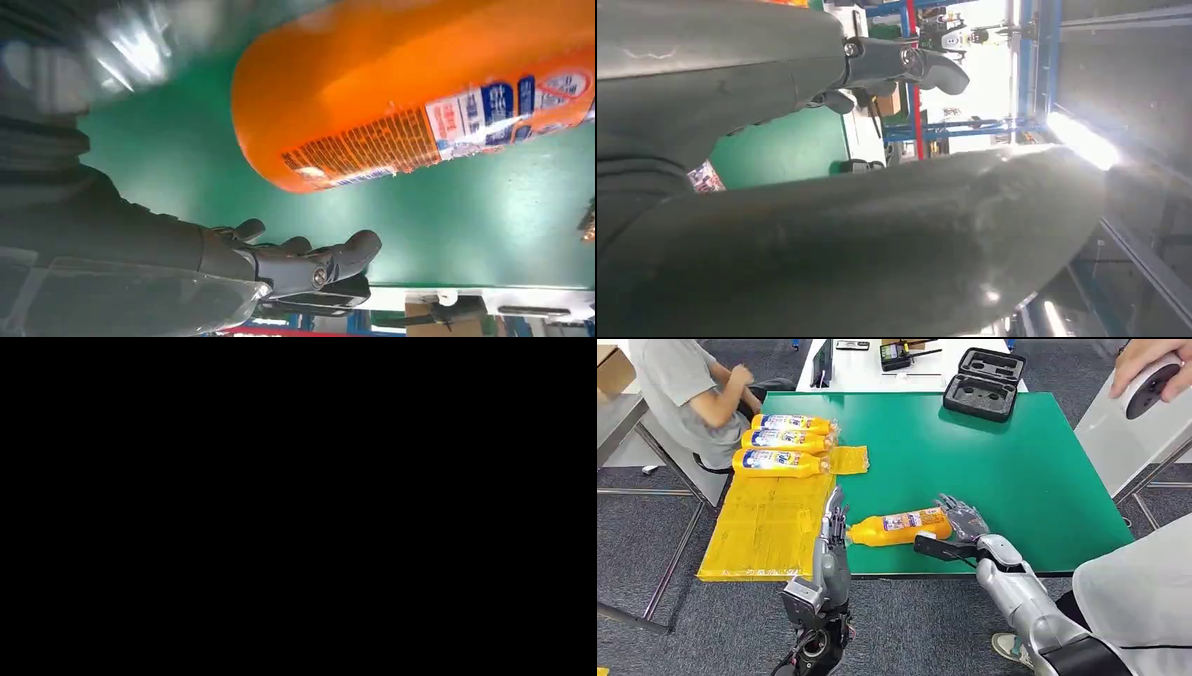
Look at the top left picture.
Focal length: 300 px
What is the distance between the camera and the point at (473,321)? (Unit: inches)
Roughly 36.8 inches.

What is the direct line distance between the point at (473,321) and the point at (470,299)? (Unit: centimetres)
Estimated: 18.2 centimetres.

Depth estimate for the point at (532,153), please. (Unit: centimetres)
Around 23.6 centimetres.

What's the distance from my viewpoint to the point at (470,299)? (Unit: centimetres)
81.9 centimetres, roughly.

